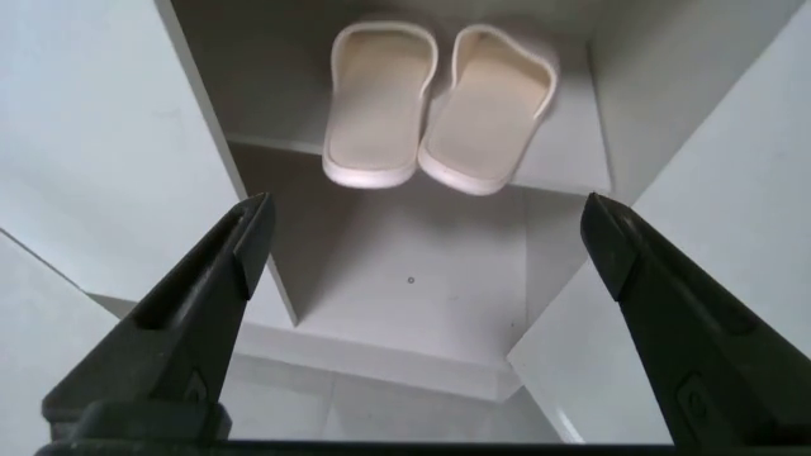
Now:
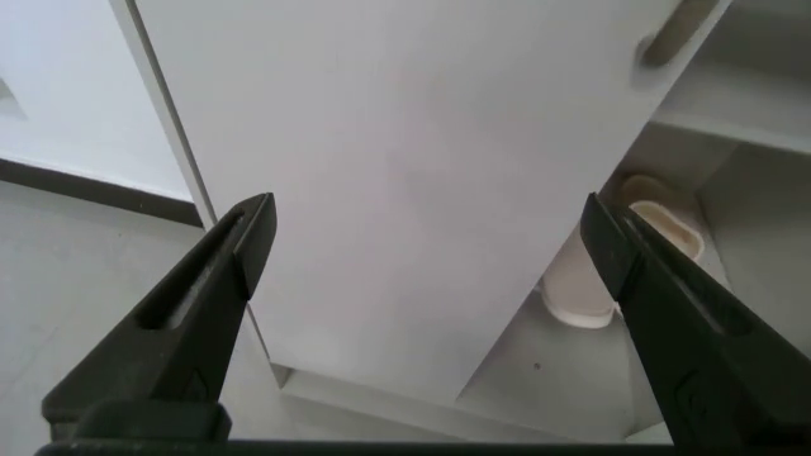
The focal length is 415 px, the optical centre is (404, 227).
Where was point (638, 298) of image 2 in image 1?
on the gripper
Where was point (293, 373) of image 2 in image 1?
hidden
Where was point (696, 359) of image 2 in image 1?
on the gripper
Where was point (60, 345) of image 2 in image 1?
out of view
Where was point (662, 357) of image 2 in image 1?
on the gripper
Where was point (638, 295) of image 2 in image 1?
on the gripper
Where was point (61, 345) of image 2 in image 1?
out of view
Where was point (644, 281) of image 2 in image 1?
on the gripper
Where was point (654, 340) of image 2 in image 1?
on the gripper
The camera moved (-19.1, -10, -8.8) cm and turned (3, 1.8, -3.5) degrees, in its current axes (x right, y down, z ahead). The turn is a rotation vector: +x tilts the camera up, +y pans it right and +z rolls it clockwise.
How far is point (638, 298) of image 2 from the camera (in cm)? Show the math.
In image 1: it moves with the camera, so can't triangulate
Depth by eye ≈ 9.8 cm
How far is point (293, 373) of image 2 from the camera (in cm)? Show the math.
In image 1: hidden, so can't triangulate
Depth by eye ≈ 62.1 cm
